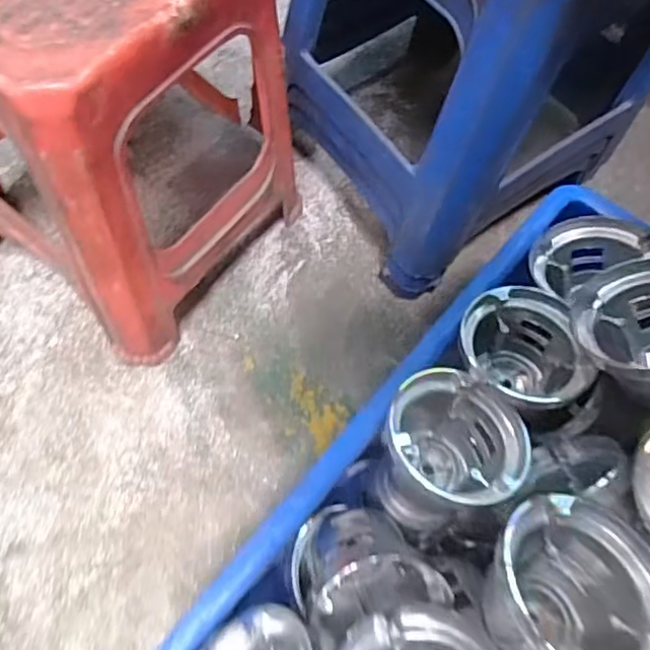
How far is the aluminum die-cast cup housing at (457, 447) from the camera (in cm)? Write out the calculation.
Edges: (457, 369), (457, 521)
Actual size: about 11.2 cm
Size in pixels = 521 - 369 = 152 px
Focal length: about 610 px
Depth = focal length * actual size / size in pixels = 610 * 11.2 / 152 = 44.9 cm
